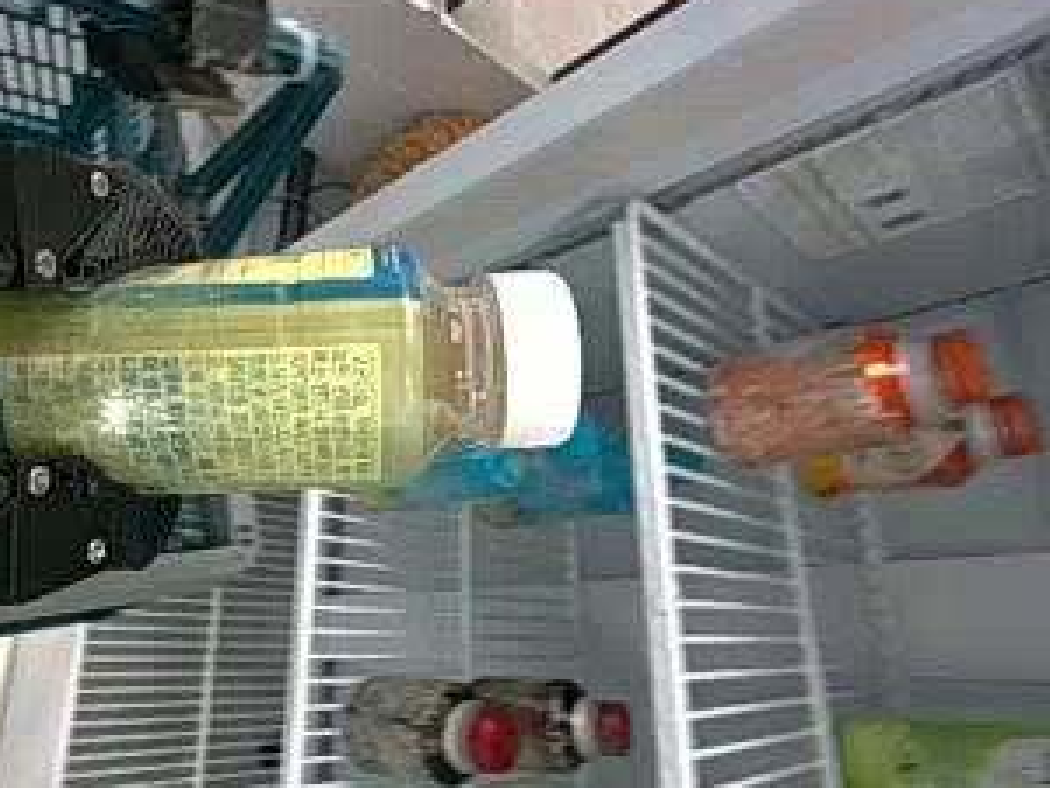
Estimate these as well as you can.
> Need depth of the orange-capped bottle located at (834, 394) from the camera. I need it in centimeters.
38.7
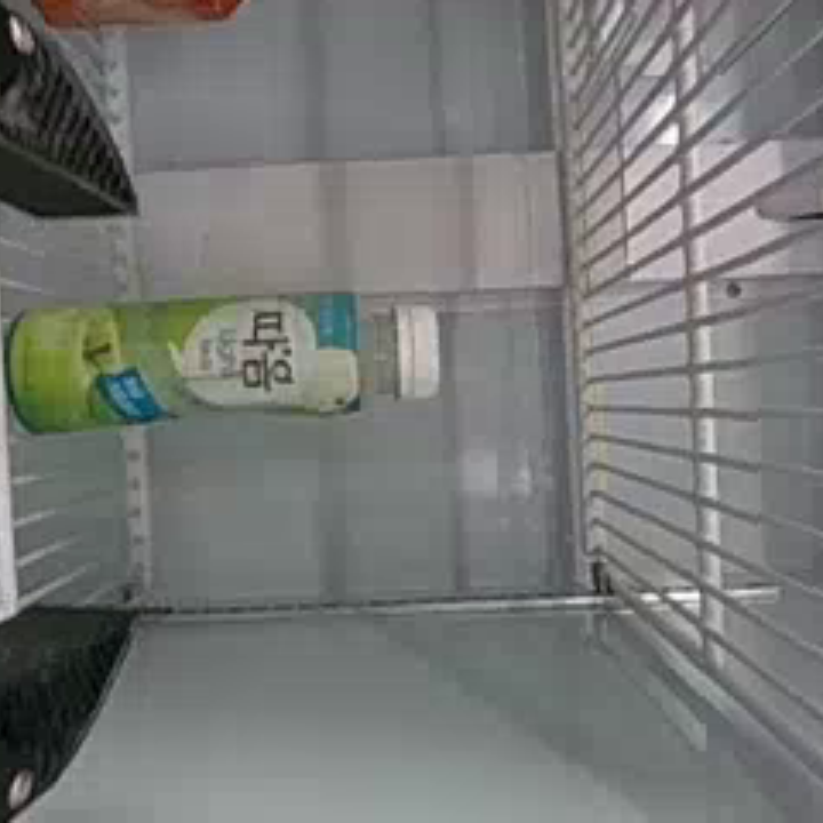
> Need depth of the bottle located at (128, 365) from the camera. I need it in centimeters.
29.9
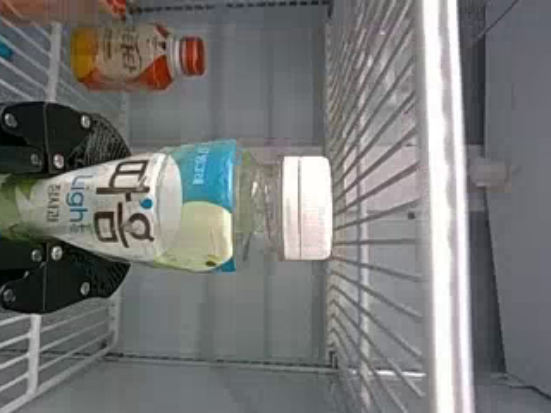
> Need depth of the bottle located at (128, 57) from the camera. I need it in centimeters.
36.0
